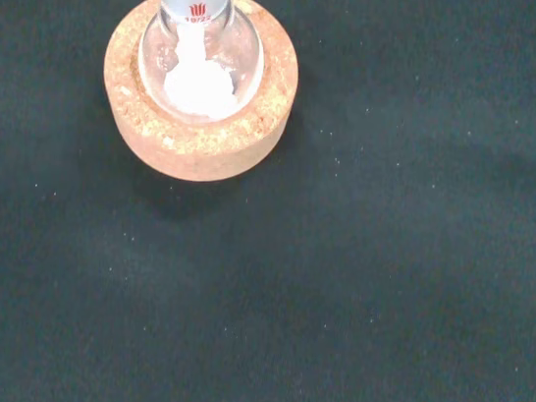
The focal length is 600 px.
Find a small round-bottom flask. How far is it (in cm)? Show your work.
Pixel: (200, 50)
Edges: (143, 33), (256, 33)
Size in the image = 256 − 143 = 113 px
True size ≈ 4.4 cm
Distance from the camera = focal length × true size ÷ size in the image = 600 × 4.4 ÷ 113 = 23.4 cm
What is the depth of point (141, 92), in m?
0.235
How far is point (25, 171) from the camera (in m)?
0.255
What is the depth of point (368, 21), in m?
0.292
